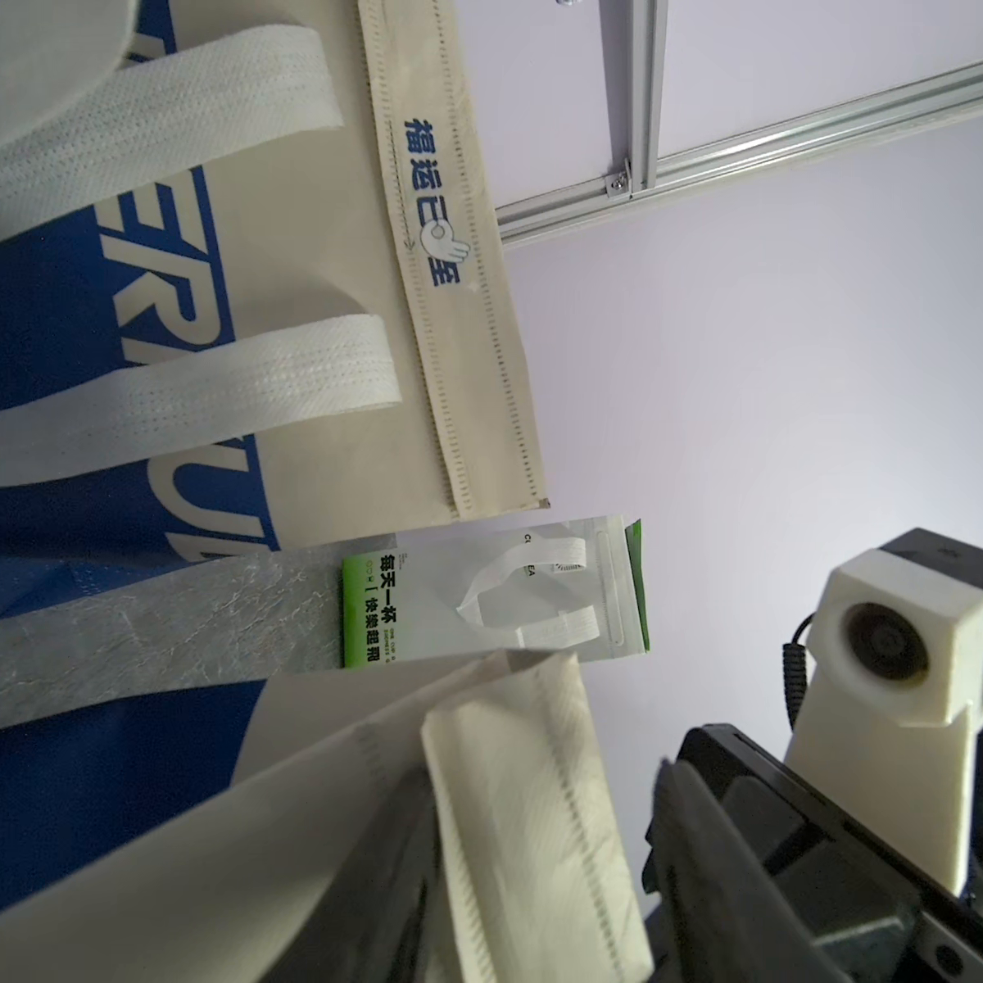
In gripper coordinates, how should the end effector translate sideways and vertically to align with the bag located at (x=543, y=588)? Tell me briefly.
Go 0.6 cm right and 20.1 cm down.
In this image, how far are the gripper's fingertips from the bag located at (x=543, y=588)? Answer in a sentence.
The gap between the jaw tips and the bag located at (x=543, y=588) is about 38.1 cm.
